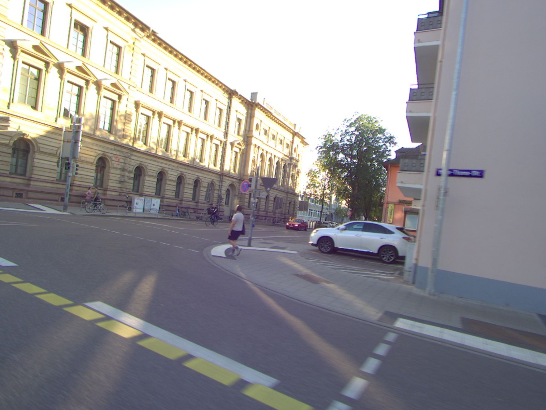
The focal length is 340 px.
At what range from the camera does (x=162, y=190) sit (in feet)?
116

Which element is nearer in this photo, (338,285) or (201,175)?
(338,285)

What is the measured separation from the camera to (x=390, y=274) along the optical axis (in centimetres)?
1120

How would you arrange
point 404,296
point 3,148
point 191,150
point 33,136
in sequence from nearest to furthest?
point 404,296, point 3,148, point 33,136, point 191,150

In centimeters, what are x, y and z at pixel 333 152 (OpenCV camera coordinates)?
(705, -591, 4007)

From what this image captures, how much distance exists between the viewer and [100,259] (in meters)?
8.01

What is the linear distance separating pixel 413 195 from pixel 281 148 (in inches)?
1752

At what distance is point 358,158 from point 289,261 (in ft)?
94.3

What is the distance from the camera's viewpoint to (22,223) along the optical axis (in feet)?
41.9

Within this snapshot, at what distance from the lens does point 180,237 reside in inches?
643

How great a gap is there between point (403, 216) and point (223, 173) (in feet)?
74.3

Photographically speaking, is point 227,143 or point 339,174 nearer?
point 339,174

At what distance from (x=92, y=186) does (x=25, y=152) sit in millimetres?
5385

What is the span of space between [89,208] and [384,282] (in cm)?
2076

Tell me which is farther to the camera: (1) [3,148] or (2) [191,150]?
(2) [191,150]

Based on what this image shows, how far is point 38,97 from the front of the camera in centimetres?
2306

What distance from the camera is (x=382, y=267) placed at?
13290mm

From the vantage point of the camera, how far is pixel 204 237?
1777 centimetres

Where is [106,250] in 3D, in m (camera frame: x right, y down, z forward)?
(-4.84, 1.27, 9.53)

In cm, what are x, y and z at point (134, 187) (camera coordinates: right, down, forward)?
(-1357, -162, 3251)

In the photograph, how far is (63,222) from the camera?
1526cm

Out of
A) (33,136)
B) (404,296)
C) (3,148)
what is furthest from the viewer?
(33,136)

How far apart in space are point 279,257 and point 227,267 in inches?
139
